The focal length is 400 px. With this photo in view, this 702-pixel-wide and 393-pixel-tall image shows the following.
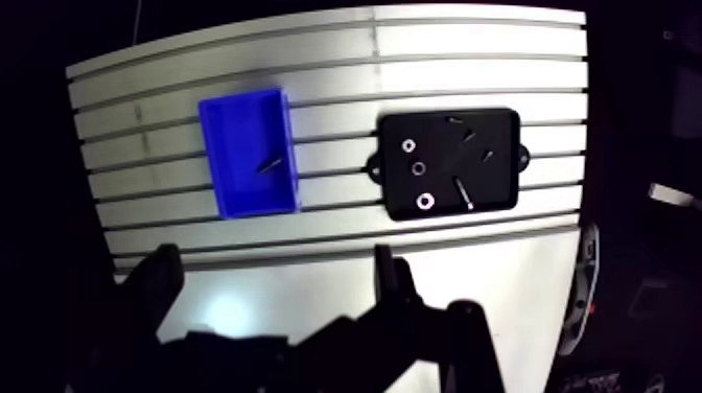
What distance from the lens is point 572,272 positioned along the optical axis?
24.55 inches

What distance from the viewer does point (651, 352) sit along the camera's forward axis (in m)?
1.88

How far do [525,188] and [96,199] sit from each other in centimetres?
68.6

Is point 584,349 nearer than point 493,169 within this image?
No

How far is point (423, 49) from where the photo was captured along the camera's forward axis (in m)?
0.50

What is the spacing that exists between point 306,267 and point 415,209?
182mm

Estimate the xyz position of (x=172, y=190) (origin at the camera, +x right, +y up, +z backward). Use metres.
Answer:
(-0.262, 0.025, -0.563)

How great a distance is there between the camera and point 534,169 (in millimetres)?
564

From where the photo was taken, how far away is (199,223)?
0.58 metres

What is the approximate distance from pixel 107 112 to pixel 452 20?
518 mm

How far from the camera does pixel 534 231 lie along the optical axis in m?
0.60

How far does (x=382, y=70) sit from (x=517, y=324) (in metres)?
0.49

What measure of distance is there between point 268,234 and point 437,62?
345 millimetres

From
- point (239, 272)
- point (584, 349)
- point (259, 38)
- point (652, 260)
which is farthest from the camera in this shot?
point (584, 349)

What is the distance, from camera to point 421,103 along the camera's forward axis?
20.74 inches

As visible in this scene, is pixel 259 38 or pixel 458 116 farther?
pixel 458 116

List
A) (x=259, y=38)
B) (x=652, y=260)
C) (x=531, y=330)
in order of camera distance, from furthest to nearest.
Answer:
(x=652, y=260) > (x=531, y=330) > (x=259, y=38)

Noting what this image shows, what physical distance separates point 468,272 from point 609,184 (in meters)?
1.32

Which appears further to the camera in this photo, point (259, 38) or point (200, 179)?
point (200, 179)

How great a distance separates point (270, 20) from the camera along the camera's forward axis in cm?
48.0

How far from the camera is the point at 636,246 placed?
1.61 m

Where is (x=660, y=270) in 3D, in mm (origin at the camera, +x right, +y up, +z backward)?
(1703, -341, -1661)

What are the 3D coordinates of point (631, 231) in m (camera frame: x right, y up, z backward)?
(1.380, -0.117, -1.583)
